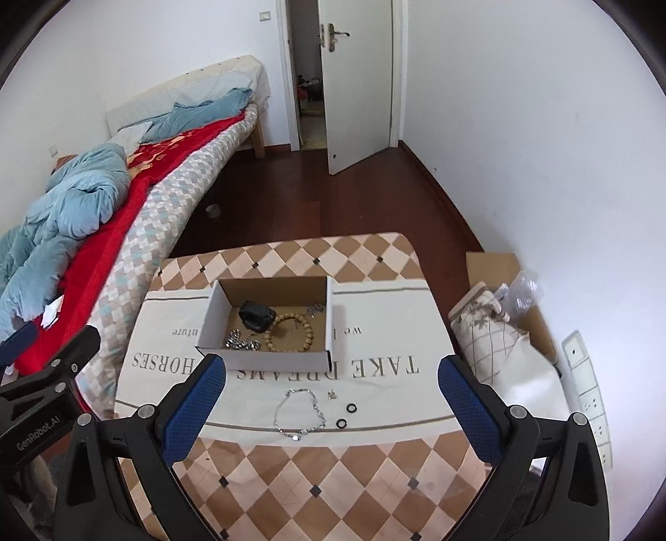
### Depth to the table @ (291,479), please. Tell me briefly.
About 0.248 m.

### Depth order question: does the bed @ (125,200) come after the open cardboard box @ (329,316) going away from the camera? True or false?
True

### Tell me the distance from the viewpoint to the surface at (367,95). Answer in a sentence.
It's roughly 1.455 m from the lens.

### What's the 3D distance the open cardboard box @ (329,316) to the table @ (291,479)? Tell me briefly.
Approximately 0.219 m.

